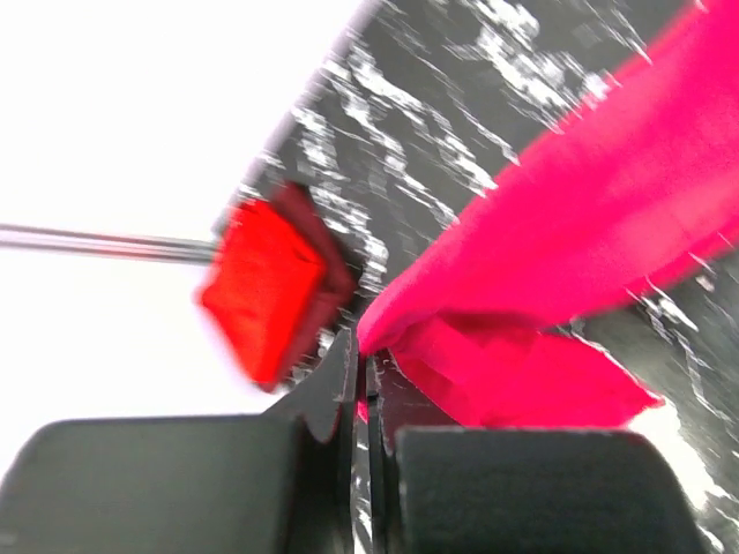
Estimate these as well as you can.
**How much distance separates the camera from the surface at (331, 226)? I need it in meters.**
0.593

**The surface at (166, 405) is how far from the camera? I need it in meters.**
0.567

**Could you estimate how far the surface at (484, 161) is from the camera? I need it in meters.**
0.464

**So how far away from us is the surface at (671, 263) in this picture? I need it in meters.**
0.351

